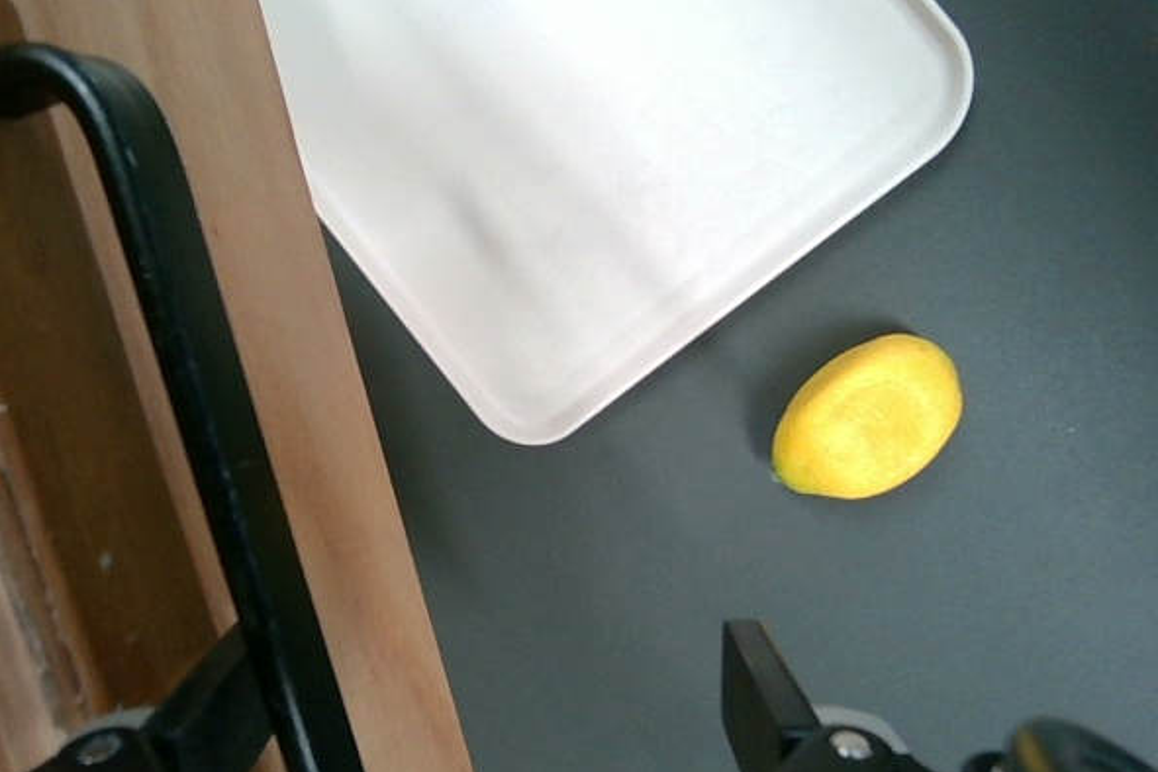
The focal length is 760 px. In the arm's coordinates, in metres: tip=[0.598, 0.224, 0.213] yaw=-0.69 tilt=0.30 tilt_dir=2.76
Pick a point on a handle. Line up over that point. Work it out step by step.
Handle: at (10, 81)
Spot straight below the gripper: (653, 383)
Gap right in the picture ≈ -0.061 m
Gap up in the picture ≈ 0.107 m
Picture right, in the arm's axes = (cos(yaw), sin(yaw)) = (cos(-0.69), sin(-0.69)) = (0.771, -0.637)
Picture up, in the arm's axes = (-sin(yaw), cos(yaw)) = (0.637, 0.771)
Move = gap right * picture right + gap up * picture up = -0.061 * (0.771, -0.637) + 0.107 * (0.637, 0.771) = (0.021, 0.121) m
Goal = tip + move = (0.598, 0.224) + (0.021, 0.121) = (0.619, 0.345) m
Distance to move = sqrt(0.021^2 + 0.121^2) = 0.123 m
Lined up already (within 0.02 m)? 0.123 >= 0.02, so no
